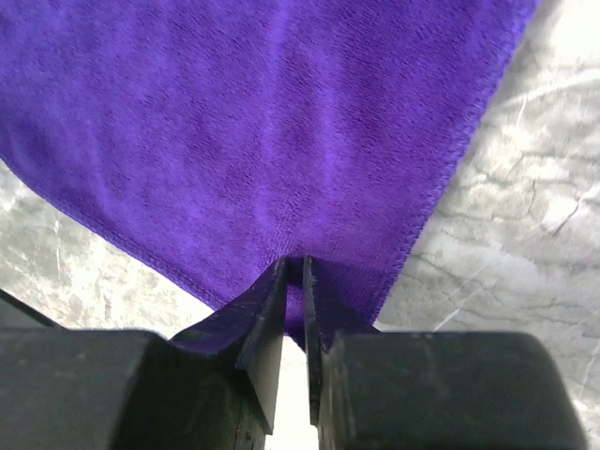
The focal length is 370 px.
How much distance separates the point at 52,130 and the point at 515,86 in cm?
20.4

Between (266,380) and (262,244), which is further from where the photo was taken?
(262,244)

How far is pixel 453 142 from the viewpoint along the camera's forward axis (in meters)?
0.11

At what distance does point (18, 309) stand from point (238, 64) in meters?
0.31

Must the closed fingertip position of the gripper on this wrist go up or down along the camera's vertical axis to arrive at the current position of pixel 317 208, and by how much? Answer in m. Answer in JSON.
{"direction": "up", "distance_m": 0.024}

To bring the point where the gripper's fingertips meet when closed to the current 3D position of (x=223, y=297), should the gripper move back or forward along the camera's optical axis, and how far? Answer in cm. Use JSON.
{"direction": "forward", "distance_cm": 2.2}

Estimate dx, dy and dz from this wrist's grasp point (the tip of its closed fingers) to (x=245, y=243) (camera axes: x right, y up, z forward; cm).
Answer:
(-2.1, 1.0, 0.5)

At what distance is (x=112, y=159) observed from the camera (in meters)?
0.17

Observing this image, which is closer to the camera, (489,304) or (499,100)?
(499,100)

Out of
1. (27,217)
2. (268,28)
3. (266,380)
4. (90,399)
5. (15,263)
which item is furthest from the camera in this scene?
(15,263)

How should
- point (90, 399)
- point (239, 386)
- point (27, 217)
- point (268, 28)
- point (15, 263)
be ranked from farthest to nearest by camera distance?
point (15, 263) > point (27, 217) > point (268, 28) > point (239, 386) > point (90, 399)

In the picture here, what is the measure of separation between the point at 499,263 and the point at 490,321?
0.02 meters

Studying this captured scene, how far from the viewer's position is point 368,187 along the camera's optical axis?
0.12 m

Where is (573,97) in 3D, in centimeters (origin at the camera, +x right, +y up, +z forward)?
(6.9, 3.3, 9.5)

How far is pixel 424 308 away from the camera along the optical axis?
0.451 ft

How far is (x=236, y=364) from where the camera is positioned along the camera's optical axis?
6.0cm

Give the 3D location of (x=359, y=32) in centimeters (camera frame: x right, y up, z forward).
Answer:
(1.5, 5.6, 10.8)

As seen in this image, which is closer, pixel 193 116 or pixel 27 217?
pixel 193 116

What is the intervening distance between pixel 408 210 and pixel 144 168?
0.12 m

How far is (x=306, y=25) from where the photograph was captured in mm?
114

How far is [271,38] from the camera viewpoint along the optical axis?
0.395 feet

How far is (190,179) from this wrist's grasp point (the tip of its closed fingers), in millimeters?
58

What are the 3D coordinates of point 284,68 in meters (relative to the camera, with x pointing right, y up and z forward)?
(-0.008, 0.051, 0.121)

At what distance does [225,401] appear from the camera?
57mm

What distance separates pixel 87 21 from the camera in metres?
0.15

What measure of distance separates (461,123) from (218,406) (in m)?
0.09
